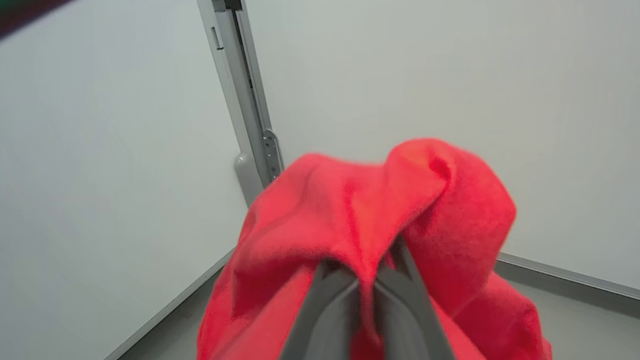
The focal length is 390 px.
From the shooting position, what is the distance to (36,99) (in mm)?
465

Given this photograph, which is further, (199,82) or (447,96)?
(199,82)

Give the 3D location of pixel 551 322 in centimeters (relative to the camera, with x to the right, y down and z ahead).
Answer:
(38.2, 23.6, 60.7)

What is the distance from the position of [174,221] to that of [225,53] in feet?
1.008

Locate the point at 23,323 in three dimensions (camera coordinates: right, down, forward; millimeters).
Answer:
(-366, 178, 496)

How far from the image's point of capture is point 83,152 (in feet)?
1.698

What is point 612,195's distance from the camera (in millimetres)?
499

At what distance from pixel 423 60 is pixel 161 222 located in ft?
1.549

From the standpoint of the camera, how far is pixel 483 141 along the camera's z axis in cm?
56.7

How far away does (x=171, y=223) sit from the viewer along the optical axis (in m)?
0.647

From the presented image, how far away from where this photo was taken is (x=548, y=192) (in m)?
0.548

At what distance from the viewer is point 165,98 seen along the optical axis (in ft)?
1.959

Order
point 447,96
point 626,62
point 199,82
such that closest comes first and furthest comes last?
point 626,62, point 447,96, point 199,82

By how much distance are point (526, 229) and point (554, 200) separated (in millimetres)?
69

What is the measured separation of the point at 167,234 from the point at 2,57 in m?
0.319

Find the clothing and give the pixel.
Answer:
[367,203]

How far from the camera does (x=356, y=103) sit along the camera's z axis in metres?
0.659

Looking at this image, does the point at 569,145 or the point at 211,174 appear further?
the point at 211,174
